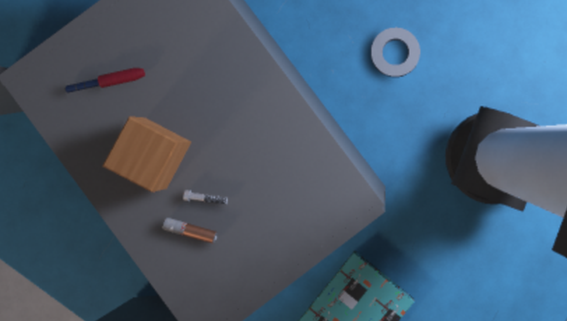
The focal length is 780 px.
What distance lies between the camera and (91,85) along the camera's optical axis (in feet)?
2.242

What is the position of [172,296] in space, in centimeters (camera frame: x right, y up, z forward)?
(-9.2, -11.4, 68.7)

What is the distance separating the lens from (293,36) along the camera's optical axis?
3.078 ft

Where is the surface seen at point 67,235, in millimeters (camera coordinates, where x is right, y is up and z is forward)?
(-254, -87, 980)

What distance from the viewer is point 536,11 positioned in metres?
0.898

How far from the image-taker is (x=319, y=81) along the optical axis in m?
0.935

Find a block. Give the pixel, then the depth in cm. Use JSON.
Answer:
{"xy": [147, 154], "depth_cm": 64.1}

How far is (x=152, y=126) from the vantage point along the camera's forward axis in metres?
0.656

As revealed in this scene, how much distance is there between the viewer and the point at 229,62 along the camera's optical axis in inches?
26.59

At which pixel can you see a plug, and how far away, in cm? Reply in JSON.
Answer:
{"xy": [109, 80], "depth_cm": 67.8}

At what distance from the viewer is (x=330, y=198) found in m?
0.667

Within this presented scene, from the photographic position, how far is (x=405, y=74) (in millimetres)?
913
